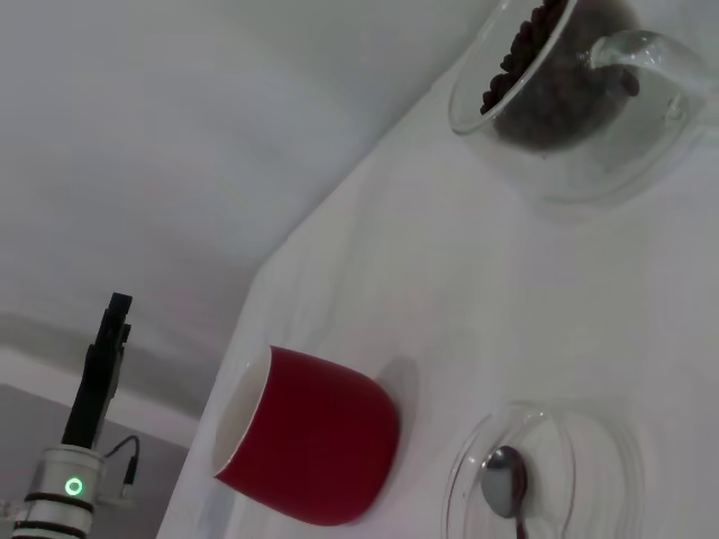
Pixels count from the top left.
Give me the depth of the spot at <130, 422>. The spot at <130, 422> sits about 1.580 meters away.
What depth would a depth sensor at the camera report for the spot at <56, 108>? Roughly 0.800 meters from the viewpoint.
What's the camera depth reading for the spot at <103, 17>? 0.669 meters or so.
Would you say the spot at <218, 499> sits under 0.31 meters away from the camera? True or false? False
